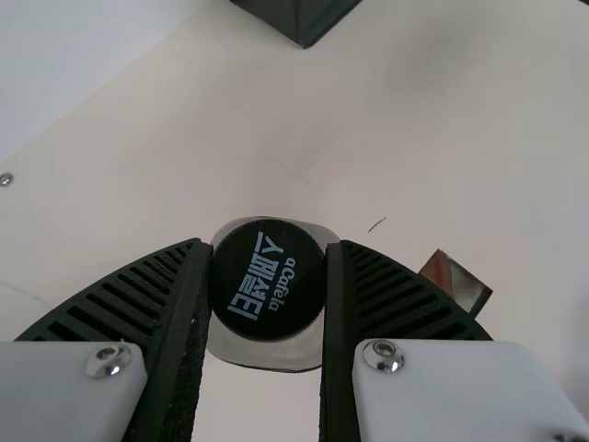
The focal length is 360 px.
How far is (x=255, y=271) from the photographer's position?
0.11 meters

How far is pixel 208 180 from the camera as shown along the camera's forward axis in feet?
1.14

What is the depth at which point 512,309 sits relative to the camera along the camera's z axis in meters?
0.31

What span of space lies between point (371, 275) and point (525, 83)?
40.4cm

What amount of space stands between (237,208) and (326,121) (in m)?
0.13

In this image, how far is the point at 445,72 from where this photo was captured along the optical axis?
0.40 metres

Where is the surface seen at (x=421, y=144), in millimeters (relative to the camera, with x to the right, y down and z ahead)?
(130, -72, 364)

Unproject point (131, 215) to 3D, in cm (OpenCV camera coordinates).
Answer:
(-15.3, 0.1, 33.5)

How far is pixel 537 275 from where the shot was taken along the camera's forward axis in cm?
32.0

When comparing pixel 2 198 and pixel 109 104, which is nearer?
pixel 2 198

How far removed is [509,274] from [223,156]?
0.949 ft

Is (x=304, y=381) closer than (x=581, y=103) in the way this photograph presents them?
Yes

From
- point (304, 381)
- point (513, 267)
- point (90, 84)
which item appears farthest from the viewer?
point (90, 84)

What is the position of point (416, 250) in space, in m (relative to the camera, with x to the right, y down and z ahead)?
(0.111, 0.032, 0.327)

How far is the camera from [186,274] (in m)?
0.10

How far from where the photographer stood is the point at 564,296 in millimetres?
314

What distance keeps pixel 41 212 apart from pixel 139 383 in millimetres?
342

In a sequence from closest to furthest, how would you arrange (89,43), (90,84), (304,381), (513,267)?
1. (304,381)
2. (513,267)
3. (89,43)
4. (90,84)

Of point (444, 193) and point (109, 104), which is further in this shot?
point (109, 104)

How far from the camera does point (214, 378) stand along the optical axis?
0.951 feet

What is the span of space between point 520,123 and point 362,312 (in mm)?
380

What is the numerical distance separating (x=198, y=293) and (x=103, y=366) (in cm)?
3.5

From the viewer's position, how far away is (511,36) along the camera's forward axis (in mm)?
413
